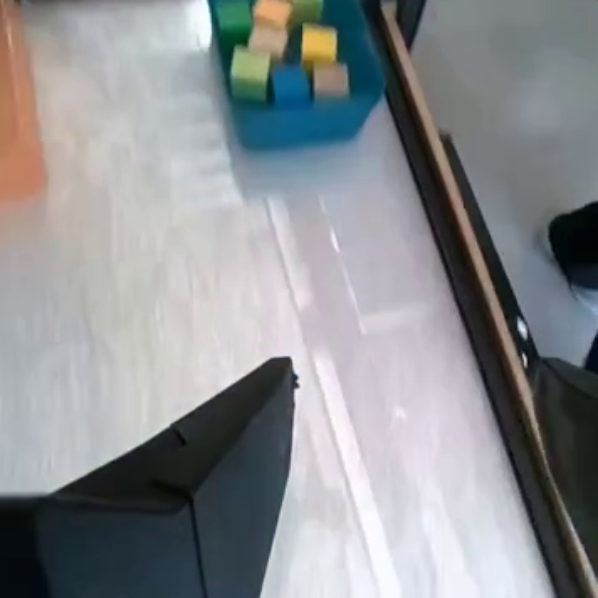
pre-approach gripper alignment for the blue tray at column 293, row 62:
6.5cm left and 7.8cm up
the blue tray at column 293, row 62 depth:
48.3cm
